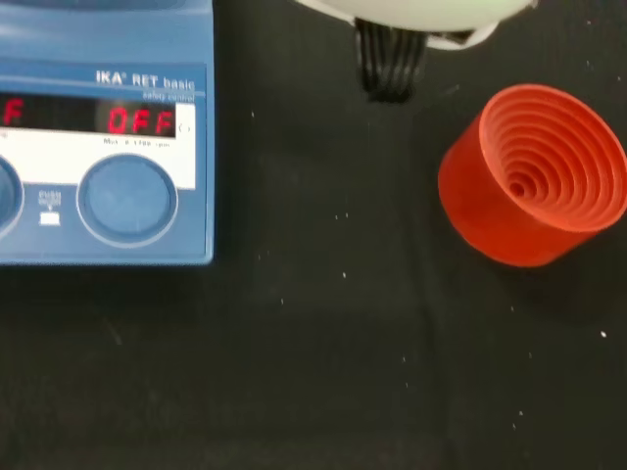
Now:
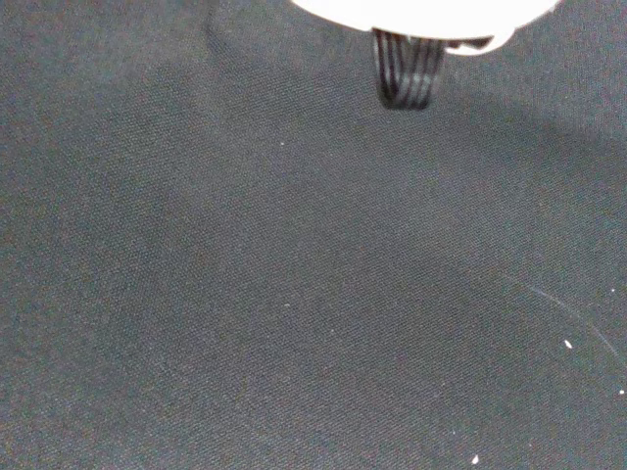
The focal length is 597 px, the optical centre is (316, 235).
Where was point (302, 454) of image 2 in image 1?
out of view
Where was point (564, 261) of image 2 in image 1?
out of view
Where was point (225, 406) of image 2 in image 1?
out of view
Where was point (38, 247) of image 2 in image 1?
out of view
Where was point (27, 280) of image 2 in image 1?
out of view
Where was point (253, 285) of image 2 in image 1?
out of view
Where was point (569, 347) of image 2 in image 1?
out of view
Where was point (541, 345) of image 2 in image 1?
out of view
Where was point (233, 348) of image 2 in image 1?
out of view
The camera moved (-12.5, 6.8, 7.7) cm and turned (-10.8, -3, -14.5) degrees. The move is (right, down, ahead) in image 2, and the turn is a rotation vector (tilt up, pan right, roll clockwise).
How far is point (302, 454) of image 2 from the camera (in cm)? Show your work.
In image 1: out of view, so can't triangulate
Estimated depth ≈ 16.3 cm
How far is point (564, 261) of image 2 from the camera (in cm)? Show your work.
In image 1: out of view, so can't triangulate
Estimated depth ≈ 19.9 cm
